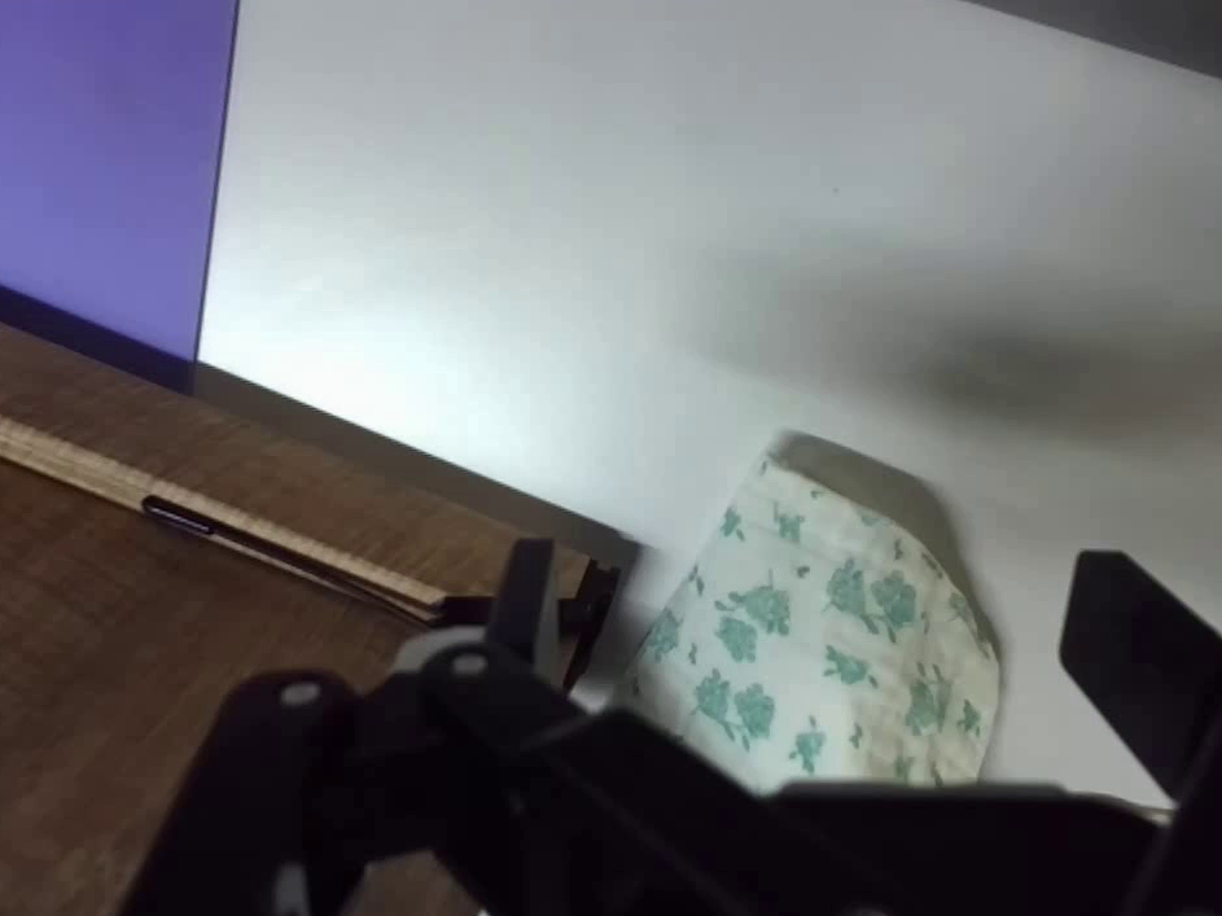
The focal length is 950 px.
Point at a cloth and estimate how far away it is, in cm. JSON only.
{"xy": [815, 671], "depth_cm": 25.3}
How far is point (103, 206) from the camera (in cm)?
28.8
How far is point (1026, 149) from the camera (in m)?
0.266
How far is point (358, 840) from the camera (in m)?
0.112
